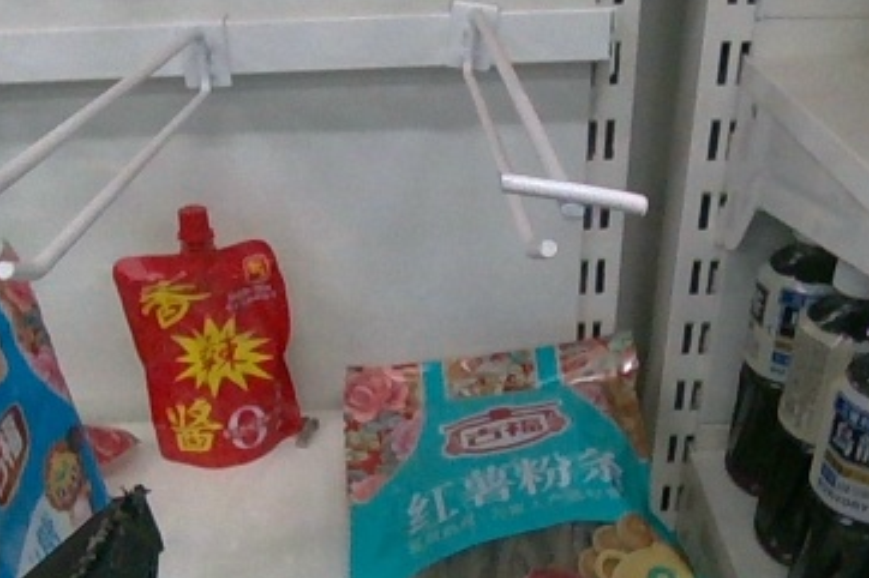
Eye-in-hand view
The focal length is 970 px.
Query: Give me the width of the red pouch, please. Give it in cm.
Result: 9.4cm
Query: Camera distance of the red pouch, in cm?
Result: 59.0cm
